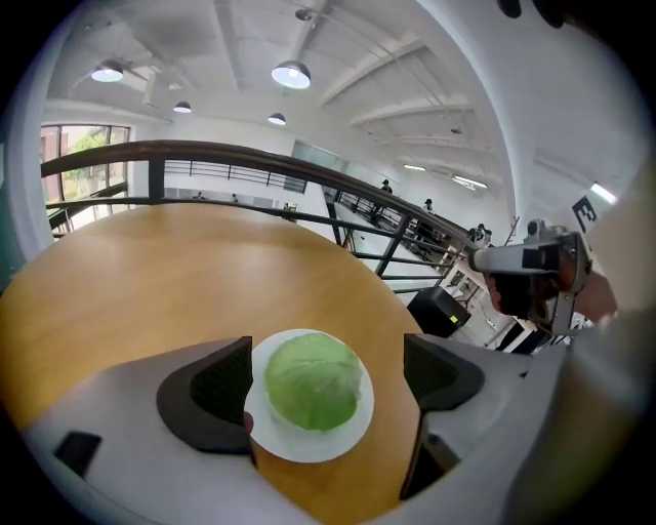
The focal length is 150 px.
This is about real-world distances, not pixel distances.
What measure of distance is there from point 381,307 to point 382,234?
2.493ft

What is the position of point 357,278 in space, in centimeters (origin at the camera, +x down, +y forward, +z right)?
(4.3, 38.6, 7.2)

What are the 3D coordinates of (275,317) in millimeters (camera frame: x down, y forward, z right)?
(84, 217, -80)

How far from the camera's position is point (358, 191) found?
724mm

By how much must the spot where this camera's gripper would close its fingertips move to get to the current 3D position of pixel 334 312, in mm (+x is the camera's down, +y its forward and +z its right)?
(37, 155, 3)

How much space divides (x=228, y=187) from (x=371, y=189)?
6373 mm

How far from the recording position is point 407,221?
99.8 cm

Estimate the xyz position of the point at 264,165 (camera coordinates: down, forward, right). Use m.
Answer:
(-0.372, 0.520, -0.247)

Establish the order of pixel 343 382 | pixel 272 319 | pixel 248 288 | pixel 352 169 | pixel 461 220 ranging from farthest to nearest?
pixel 352 169
pixel 461 220
pixel 248 288
pixel 272 319
pixel 343 382

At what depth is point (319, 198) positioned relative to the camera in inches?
200.10

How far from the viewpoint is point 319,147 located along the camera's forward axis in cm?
546.5

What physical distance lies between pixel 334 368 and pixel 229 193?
6896 millimetres

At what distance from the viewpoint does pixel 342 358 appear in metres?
0.179

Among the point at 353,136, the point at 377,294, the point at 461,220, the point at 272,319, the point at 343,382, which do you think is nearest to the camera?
the point at 343,382

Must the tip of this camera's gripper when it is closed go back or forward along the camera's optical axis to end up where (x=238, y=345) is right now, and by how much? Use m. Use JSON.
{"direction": "back", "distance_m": 0.022}

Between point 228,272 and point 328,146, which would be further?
point 328,146

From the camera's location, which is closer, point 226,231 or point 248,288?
point 248,288

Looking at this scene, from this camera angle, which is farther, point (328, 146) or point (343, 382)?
point (328, 146)

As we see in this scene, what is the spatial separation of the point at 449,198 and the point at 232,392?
749.9 centimetres

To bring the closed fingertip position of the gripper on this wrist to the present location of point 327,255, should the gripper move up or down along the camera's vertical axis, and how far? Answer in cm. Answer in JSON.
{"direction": "up", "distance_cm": 6.9}

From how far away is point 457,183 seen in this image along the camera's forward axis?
15.381ft

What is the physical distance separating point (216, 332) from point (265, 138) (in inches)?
275.41

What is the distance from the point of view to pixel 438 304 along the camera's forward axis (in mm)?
947

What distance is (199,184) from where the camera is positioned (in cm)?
435.1

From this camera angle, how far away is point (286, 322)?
8.50 inches

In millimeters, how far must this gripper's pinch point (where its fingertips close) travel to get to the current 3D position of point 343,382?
95

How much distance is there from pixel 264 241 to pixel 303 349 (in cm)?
30.6
